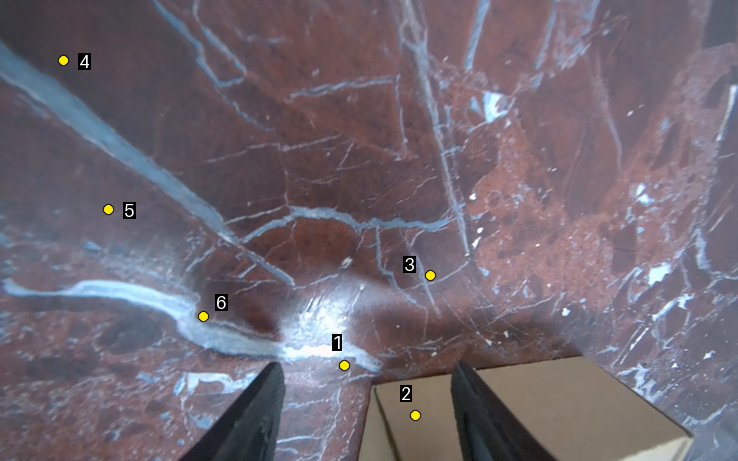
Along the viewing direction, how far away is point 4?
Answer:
about 6.3 cm
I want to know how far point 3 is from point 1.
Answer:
about 5.4 cm
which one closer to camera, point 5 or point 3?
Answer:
point 5
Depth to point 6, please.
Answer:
about 9.1 cm
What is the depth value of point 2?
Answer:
about 11.1 cm
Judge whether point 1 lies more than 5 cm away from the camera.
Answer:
yes
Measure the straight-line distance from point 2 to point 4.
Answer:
about 15.5 cm
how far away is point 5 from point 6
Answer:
about 4.1 cm
